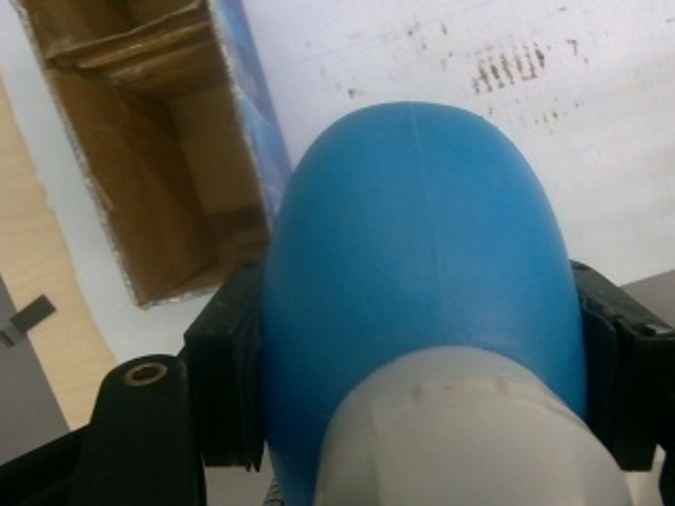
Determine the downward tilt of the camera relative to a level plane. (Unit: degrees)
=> 80 degrees
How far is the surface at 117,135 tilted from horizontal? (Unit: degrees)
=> 89 degrees
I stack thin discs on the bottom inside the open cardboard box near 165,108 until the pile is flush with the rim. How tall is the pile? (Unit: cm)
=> 16.5 centimetres
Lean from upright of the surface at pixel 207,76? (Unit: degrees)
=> 0 degrees
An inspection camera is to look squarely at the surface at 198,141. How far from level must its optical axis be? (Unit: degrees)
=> 87 degrees
